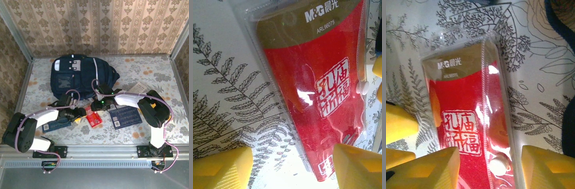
How far would I have to move to get from point 391,34 to the red packet located at 462,118 in a straight line, in centimeters? Reply in plain English.
=> They're about 12.3 cm apart.
Need depth of the red packet located at 462,118 from the camera. I need it in centimeters. Reply in plain English.
=> That's 11.7 cm.
Estimate the camera's range to point 557,14. I need it in centimeters. Reply in plain English.
=> Looks like 7.5 cm.
